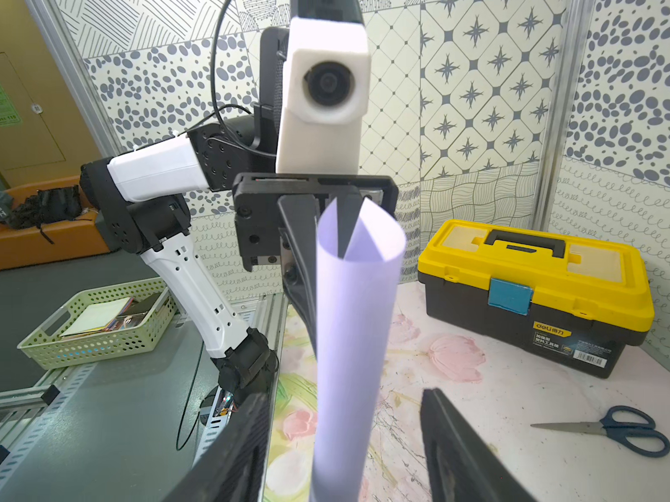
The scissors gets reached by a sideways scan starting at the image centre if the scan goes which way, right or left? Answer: Right
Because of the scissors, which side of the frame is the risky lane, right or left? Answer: Right
